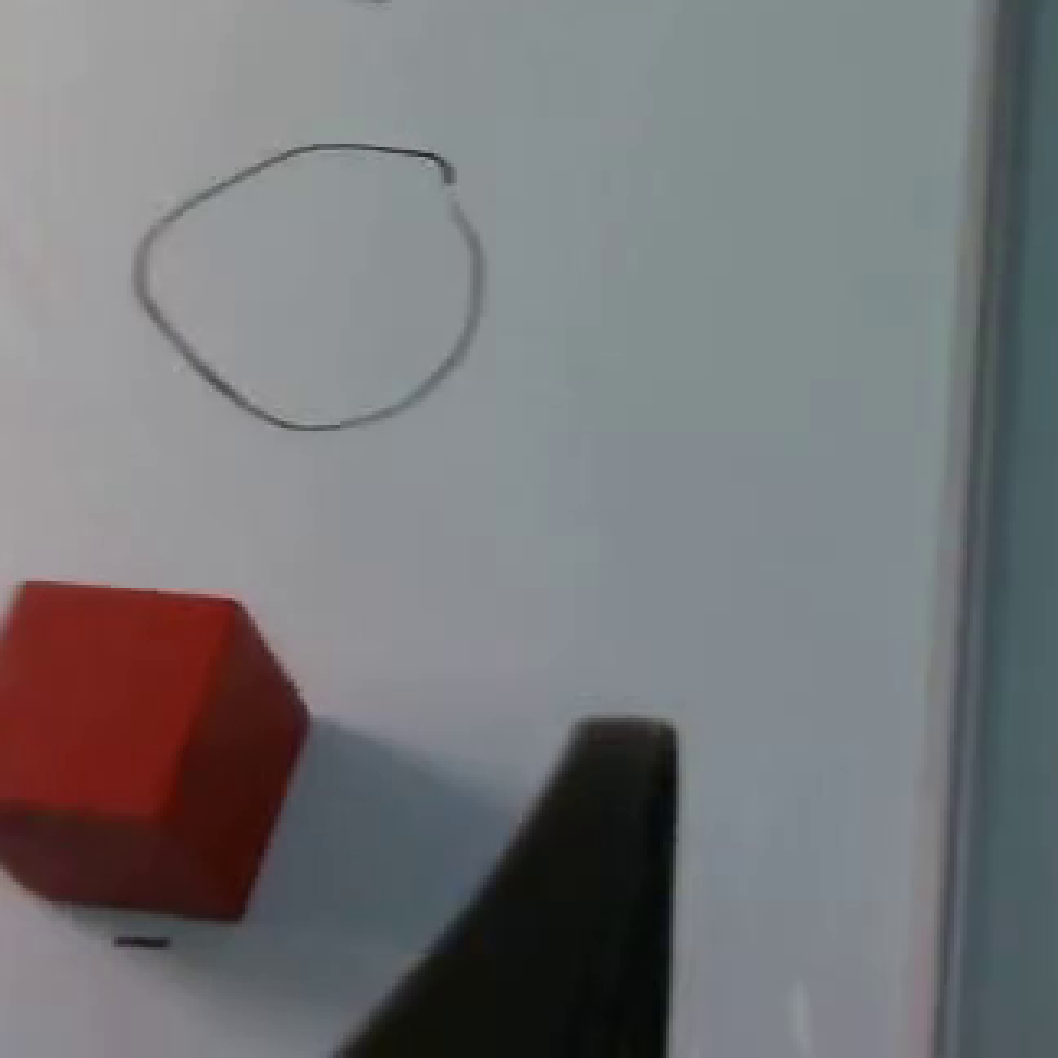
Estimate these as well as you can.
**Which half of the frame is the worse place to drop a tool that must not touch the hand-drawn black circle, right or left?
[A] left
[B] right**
[A]

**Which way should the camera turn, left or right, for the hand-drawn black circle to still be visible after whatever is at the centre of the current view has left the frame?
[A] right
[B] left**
[B]

